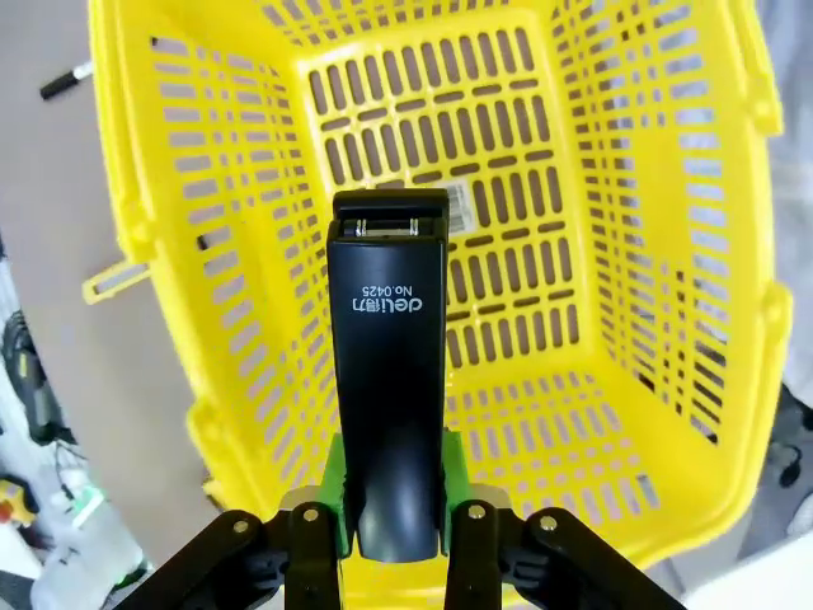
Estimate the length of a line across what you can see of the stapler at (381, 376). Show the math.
Physical size ≈ 2.5 cm
Edges: (335, 376), (445, 376)
Size in pixels = 445 − 335 = 110 px
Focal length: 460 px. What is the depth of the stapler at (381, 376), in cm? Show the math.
Depth = focal length × physical size / size in pixels = 460 × 2.5 / 110 = 10.5 cm
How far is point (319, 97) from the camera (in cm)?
30.6
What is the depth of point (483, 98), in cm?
30.0
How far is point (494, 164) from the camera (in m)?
0.316
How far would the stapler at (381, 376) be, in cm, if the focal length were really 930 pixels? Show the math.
Depth = focal length × physical size / size in pixels = 930 × 2.5 / 110 = 21.1 cm
